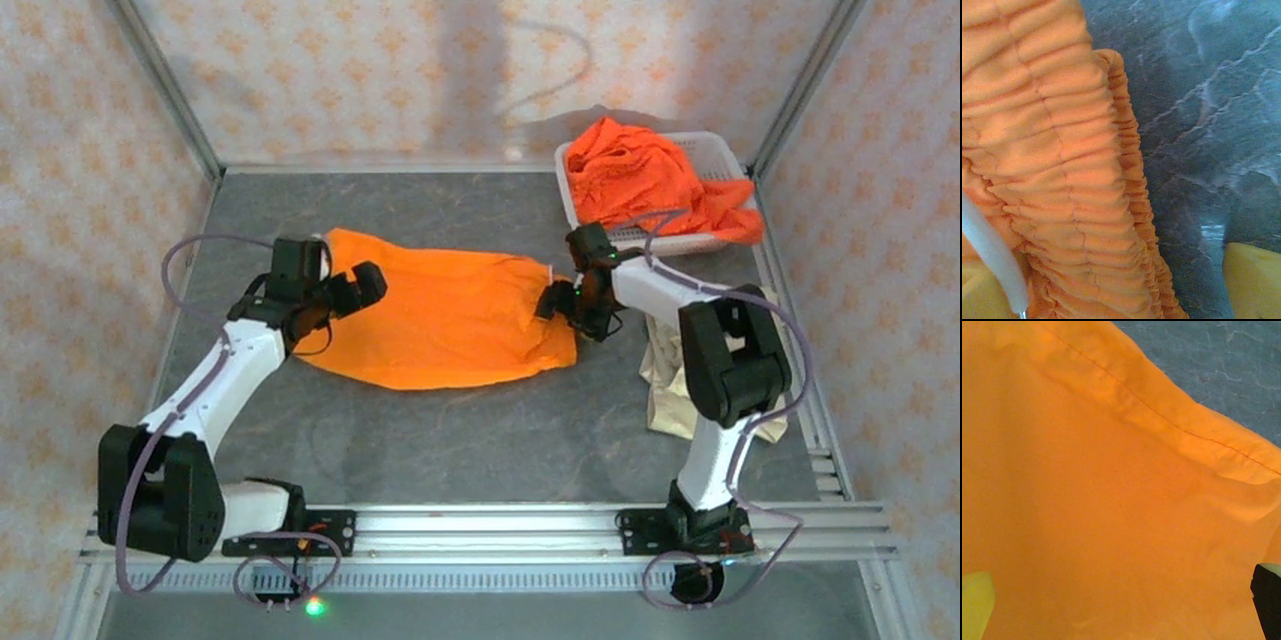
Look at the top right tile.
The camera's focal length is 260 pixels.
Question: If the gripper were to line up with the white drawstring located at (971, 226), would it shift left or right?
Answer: Left for the white drawstring located at (971, 226).

